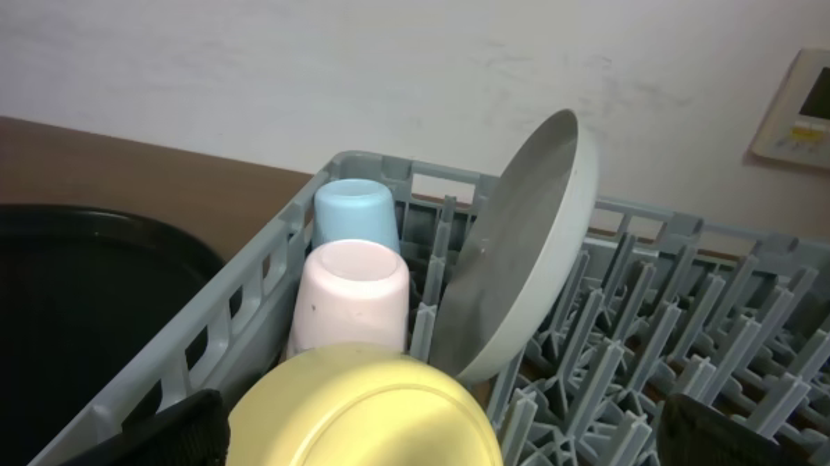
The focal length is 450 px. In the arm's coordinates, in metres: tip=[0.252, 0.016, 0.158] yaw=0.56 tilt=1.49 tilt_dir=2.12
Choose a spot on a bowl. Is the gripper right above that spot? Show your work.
Bowl: at (370, 431)
Spot straight below the gripper: below the image
Offset right in the image ≈ -0.015 m
Offset up in the image ≈ 0.041 m
Image right, in the arm's axes = (cos(yaw), sin(yaw)) = (cos(0.56), sin(0.56)) = (0.847, 0.531)
Image up, in the arm's axes = (-sin(yaw), cos(yaw)) = (-0.531, 0.847)
Move = offset right × image right + offset up × image up = -0.015 × (0.847, 0.531) + 0.041 × (-0.531, 0.847) = (-0.034, 0.027) m
New position = tip + move = (0.252, 0.016) + (-0.034, 0.027) = (0.218, 0.043) m
Distance to move = √((-0.034)² + 0.027²) = 0.043 m
Lined up (within 0.02 m)? 0.043 ≥ 0.02, so no
